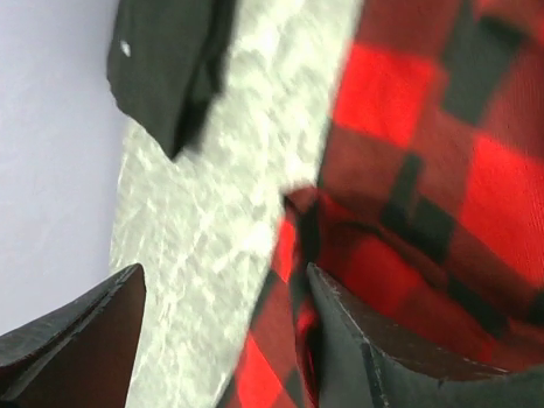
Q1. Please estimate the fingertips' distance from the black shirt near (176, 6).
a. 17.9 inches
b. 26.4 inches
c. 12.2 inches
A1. c

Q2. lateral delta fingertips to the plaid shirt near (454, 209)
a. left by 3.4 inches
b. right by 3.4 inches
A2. b

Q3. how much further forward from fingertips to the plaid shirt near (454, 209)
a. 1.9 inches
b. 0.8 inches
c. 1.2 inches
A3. c

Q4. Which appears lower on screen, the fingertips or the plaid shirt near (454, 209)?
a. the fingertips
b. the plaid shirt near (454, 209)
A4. a

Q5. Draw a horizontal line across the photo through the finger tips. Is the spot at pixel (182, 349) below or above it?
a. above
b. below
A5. b

